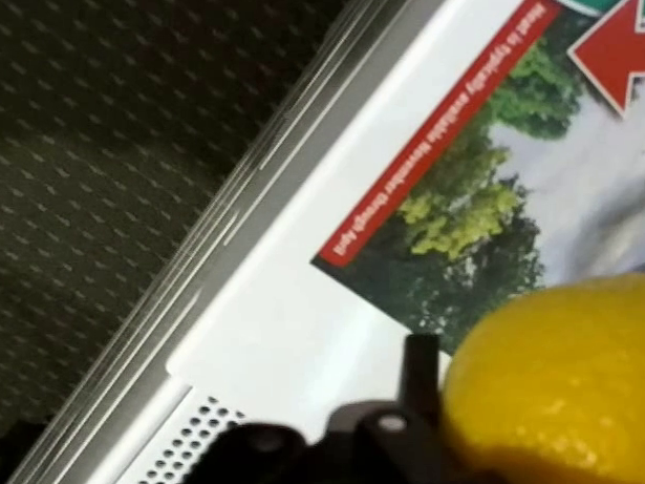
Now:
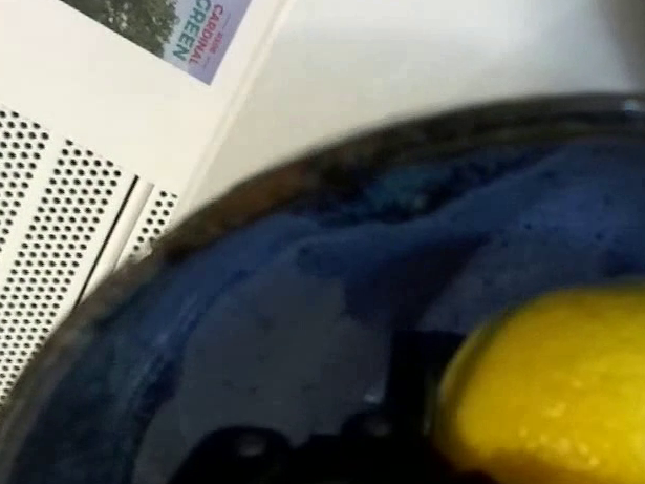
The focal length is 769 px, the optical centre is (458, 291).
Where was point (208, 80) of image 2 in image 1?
hidden
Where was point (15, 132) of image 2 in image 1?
hidden
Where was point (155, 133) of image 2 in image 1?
hidden
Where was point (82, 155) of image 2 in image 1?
hidden
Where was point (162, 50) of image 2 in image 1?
hidden
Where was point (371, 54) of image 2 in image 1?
out of view
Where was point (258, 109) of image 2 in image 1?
hidden
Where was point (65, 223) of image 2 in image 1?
out of view
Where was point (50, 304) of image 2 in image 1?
out of view
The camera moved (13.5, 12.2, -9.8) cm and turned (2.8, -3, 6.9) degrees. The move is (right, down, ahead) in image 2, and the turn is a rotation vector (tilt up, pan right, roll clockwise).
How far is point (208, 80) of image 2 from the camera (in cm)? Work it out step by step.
Same point in image 1: hidden, so can't triangulate
Depth ≈ 30.8 cm
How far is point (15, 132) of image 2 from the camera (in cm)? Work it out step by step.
Same point in image 1: hidden, so can't triangulate
Depth ≈ 31.4 cm
